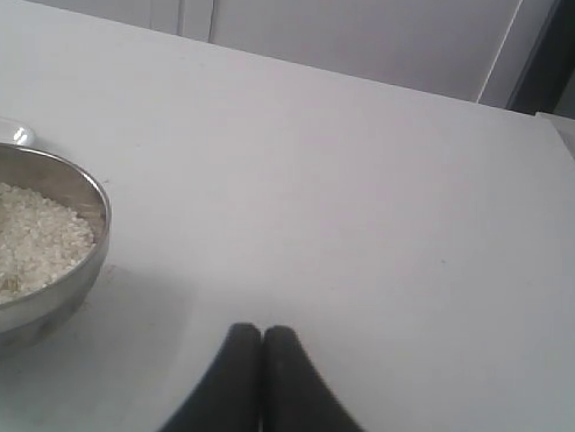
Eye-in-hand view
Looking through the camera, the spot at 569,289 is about 45 cm away.
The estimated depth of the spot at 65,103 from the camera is 55 cm.
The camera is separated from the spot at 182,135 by 53 cm.
